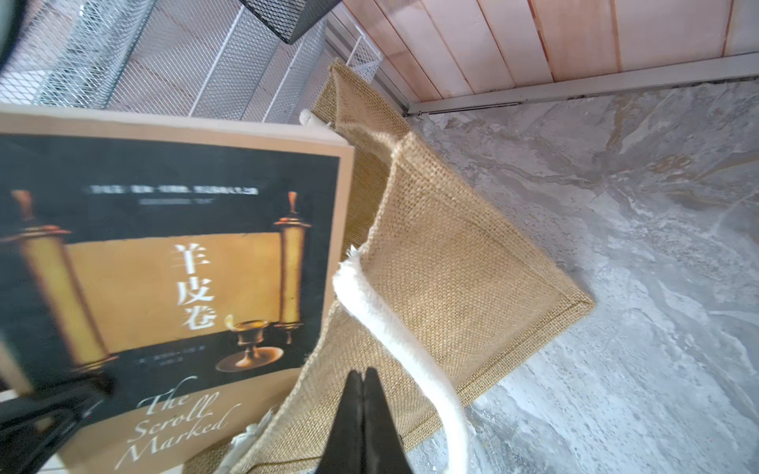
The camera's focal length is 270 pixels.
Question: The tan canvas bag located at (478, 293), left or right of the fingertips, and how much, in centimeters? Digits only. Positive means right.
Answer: 7.0

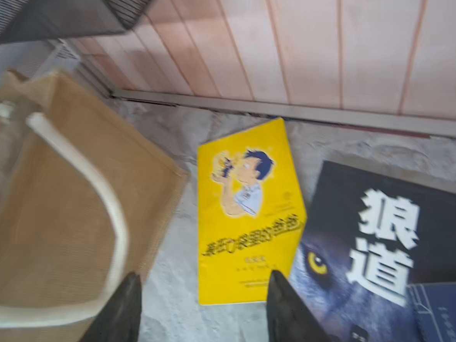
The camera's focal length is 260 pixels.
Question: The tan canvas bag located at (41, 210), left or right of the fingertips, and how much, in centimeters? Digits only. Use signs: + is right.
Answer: -15.0

